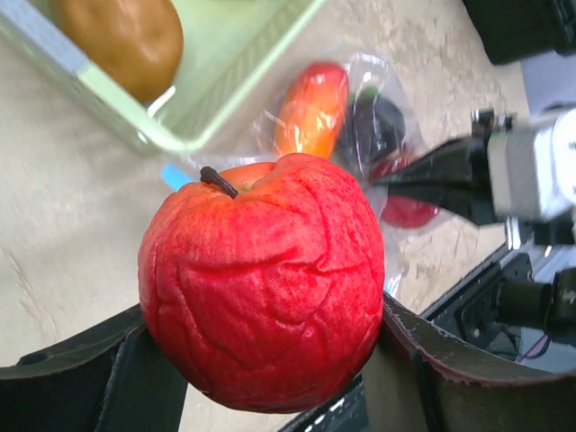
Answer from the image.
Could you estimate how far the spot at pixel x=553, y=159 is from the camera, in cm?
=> approx. 17 centimeters
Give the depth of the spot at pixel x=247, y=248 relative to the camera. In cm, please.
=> approx. 8 centimeters
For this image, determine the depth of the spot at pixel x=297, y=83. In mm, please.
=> approx. 318 millimeters
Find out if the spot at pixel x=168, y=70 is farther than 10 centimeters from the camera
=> yes
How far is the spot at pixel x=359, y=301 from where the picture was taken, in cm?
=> approx. 9 centimeters
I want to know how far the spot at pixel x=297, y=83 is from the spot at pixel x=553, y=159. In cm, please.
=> approx. 20 centimeters
